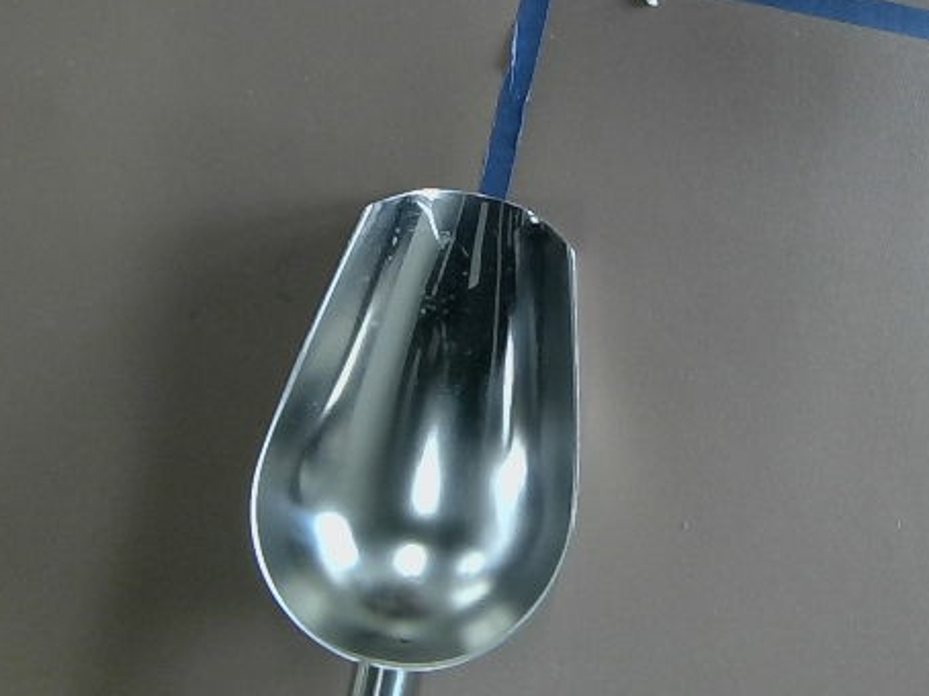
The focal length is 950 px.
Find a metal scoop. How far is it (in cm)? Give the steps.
Location: (414, 488)
Endpoints: (414, 193), (414, 670)
Size in pixels = 670 - 193 = 477 px
Real size ≈ 14.8 cm
Distance from the camera = focal length * real size / size in pixels = 950 * 14.8 / 477 = 29.5 cm
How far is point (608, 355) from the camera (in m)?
0.33
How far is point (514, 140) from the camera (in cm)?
32.9
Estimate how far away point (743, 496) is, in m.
0.33
